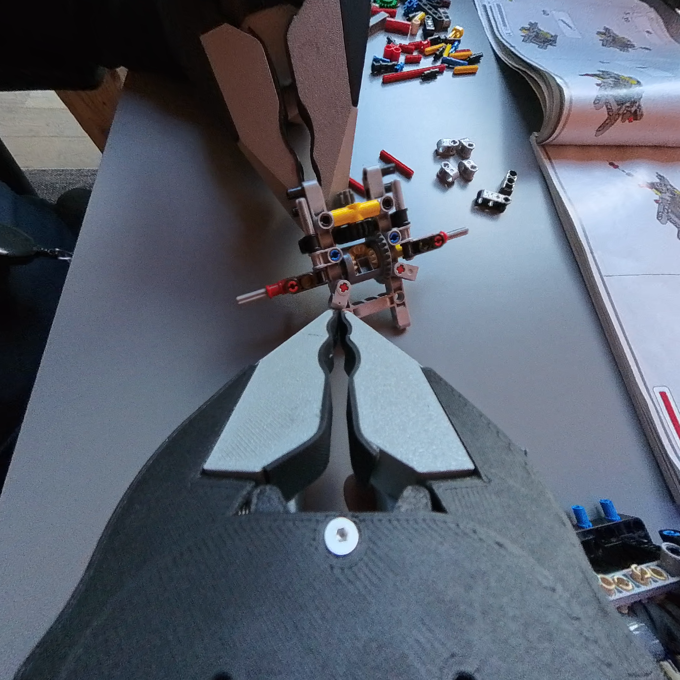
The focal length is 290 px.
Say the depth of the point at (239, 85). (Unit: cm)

13.0

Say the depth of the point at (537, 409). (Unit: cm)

16.1

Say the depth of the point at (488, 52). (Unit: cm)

28.0

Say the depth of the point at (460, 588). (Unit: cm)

4.4

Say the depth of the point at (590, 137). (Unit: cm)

22.0

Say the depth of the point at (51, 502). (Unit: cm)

13.1

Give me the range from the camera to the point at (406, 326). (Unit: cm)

17.0

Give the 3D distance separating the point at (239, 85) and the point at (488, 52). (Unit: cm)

29.4

